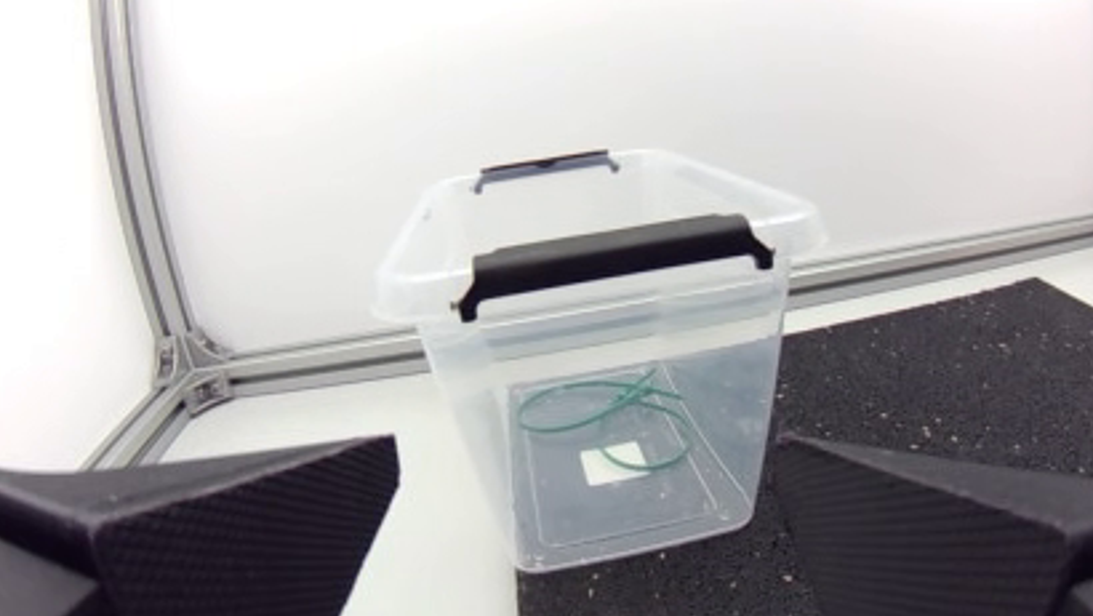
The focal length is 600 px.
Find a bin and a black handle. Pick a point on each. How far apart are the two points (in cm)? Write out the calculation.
Bin: pixel (587, 268), depth ≈ 21.6 cm
Black handle: pixel (529, 268), depth ≈ 21.4 cm
Gap across the image ≈ 2.1 cm
Depth gap = 21.6 - 21.4 = 0.2 cm
Straight-line distance = √(gap across the image² + depth gap²) = √(2.1² + 0.2²) = 2.1 cm
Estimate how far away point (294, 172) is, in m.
0.562
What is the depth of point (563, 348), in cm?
24.6
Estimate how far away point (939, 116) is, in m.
0.627
